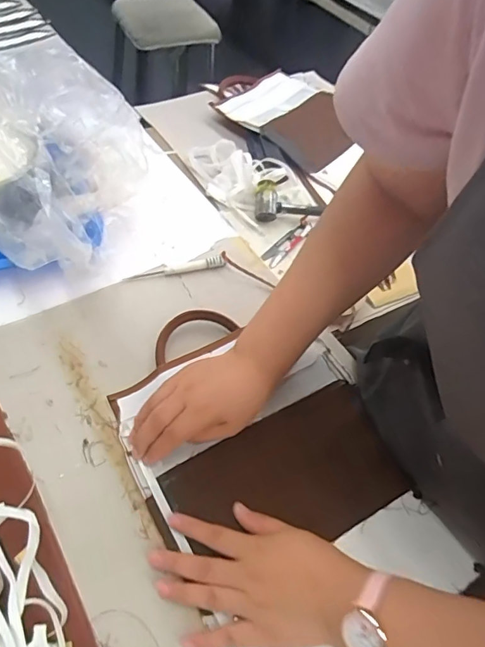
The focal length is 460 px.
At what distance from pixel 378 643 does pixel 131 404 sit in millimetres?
281

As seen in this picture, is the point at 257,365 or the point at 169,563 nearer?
the point at 169,563

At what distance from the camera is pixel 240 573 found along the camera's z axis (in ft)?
1.170

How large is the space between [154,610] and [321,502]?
17.4cm

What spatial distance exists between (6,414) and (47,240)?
183mm

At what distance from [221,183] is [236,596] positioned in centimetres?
55.1

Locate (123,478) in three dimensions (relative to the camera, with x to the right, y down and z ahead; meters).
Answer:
(-0.112, 0.146, 0.407)

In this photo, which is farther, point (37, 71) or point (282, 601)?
point (37, 71)

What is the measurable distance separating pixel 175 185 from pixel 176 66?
4.658 ft

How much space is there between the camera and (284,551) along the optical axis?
36.5 centimetres

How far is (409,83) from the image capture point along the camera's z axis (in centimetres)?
26.1

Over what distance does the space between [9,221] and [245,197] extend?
34.4 cm

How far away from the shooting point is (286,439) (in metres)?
0.451

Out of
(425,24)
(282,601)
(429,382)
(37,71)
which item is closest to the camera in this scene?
(425,24)

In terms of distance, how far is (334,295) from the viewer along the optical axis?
43.1cm

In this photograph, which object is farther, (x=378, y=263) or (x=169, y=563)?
(x=378, y=263)

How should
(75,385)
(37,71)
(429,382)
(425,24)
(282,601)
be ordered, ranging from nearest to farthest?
(425,24) → (282,601) → (429,382) → (75,385) → (37,71)

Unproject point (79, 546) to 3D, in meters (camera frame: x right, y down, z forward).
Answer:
(-0.139, 0.190, 0.362)

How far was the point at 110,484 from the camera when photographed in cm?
40.1

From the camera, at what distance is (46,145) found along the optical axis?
44.8cm

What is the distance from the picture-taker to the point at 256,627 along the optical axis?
0.337 meters

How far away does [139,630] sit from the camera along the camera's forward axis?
0.342 m

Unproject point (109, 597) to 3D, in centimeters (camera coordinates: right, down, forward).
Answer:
(-10.9, 22.5, 34.8)
